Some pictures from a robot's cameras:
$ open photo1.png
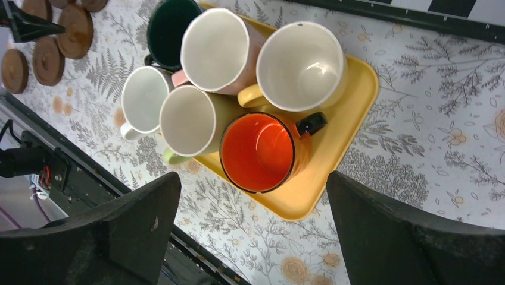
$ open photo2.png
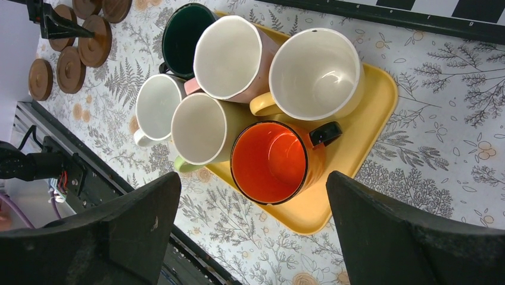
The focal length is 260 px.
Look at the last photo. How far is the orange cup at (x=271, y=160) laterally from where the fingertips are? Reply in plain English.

Seen from the wrist camera, the orange cup at (x=271, y=160) is offset from the fingertips by 2.2 cm to the right.

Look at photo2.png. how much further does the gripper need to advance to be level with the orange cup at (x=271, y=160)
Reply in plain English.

The fingertips would come level with the orange cup at (x=271, y=160) after a forward move of 11.9 cm.

